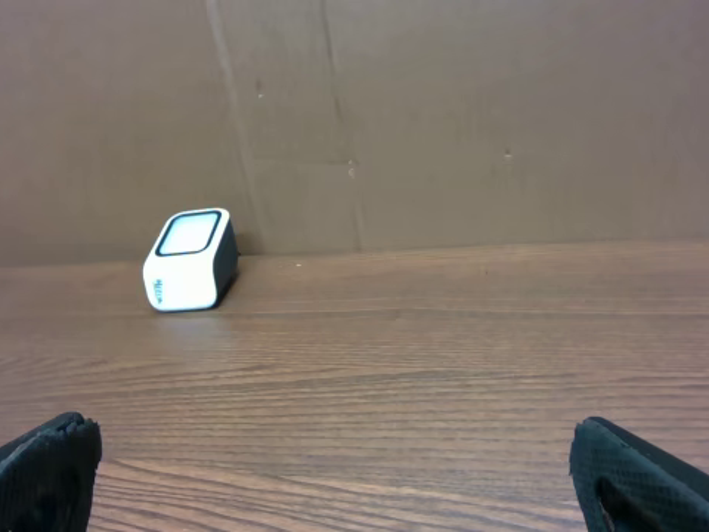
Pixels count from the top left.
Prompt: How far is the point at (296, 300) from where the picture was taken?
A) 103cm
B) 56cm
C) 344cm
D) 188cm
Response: B)

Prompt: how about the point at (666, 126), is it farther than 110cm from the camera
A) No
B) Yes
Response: A)

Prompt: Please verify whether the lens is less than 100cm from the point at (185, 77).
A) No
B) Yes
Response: B)

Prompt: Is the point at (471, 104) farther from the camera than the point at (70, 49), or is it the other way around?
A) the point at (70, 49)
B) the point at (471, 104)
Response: A)

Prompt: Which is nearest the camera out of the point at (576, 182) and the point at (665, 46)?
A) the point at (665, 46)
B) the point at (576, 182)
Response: A)

